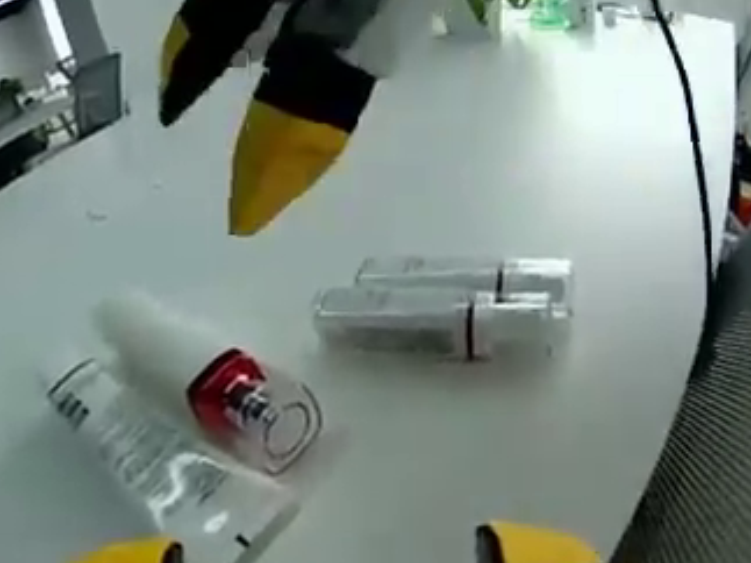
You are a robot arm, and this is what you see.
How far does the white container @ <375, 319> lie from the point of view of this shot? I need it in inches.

Approx. 9.8in

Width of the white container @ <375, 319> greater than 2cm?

Yes

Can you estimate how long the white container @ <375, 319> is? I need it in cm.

Approx. 12.8cm

